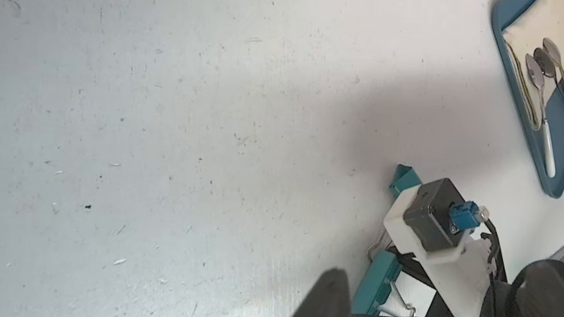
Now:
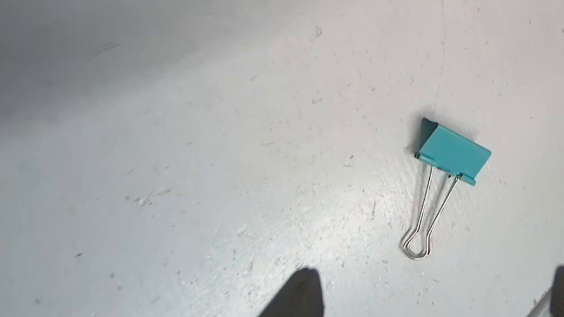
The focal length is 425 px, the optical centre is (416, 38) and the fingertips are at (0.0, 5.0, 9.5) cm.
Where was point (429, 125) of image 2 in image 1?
[403, 168]
